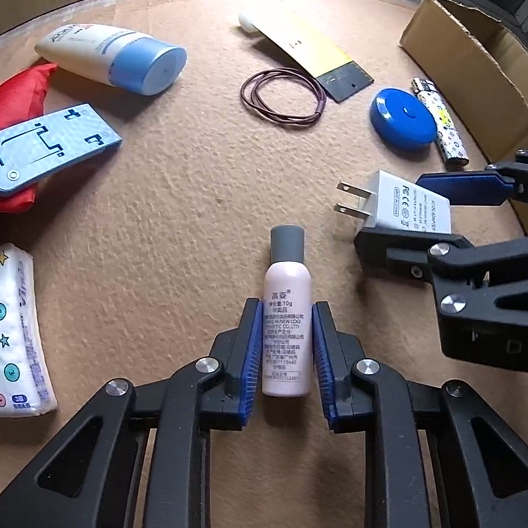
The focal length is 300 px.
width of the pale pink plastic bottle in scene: 2cm
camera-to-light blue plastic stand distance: 10cm
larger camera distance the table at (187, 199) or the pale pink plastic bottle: The table
